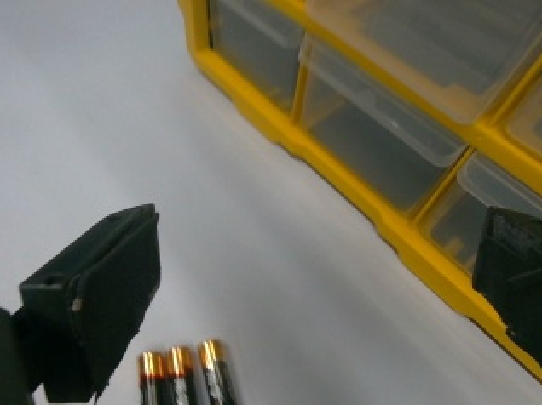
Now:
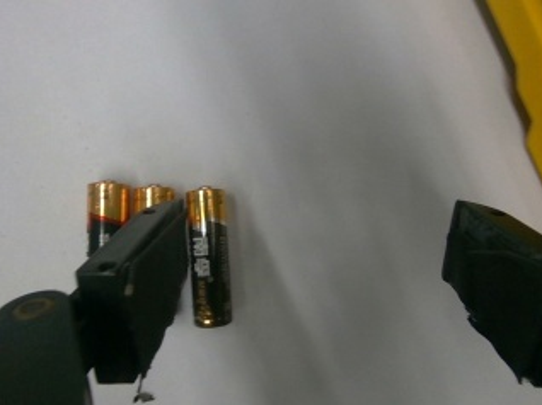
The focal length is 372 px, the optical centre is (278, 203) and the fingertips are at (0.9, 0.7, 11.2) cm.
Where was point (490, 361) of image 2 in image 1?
out of view
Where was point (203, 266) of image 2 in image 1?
[216, 390]
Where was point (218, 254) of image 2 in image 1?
[224, 381]
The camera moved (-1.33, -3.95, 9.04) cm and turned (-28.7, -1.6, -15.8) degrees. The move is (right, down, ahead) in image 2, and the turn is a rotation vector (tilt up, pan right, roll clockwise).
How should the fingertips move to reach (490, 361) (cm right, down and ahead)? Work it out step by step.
In image 1: out of view, so can't triangulate
Depth ≈ 16.4 cm
Right of the camera = (x - centre x) · depth / focal length = (490 - 278) · 16.4 / 372 = 9.3 cm
Down from the camera = (y - centre y) · depth / focal length = (361 - 203) · 16.4 / 372 = 7.0 cm
Offset = (right, down, depth) - fingertips = (9.3, 7.0, 16.4) - (0.9, 0.7, 11.2) = (8.4, 6.3, 5.2) cm
Would closing now pinch that exact spot? no
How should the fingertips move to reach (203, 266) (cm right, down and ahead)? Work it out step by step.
In image 1: (216, 390)
Lens distortion: small
Corrected for the turn = (216, 390) rotated by (28.7, 1.6, 15.8) degrees = (213, 172)
Shift in y = 172 - 266 = -94 px
Pixels from centre = 172 - 203 = -31 px
Depth = (focal length · move down - pixels from centre · move ahead) / shift = (372 · (-3.95) - (-31) · 9.04) / (-94) = (-1469.4 - (-280.24)) / (-94) = -1189.16 / (-94) = 12.7 cm
Right of the camera = (x - centre x) · depth / focal length = (203 - 278) · 12.7 / 372 = -2.6 cm
Down from the camera = (y - centre y) · depth / focal length = (266 - 203) · 12.7 / 372 = 2.2 cm
Offset = (right, down, depth) - fingertips = (-2.6, 2.2, 12.7) - (0.9, 0.7, 11.2) = (-3.5, 1.5, 1.5) cm
Would closing now pinch that exact spot? no
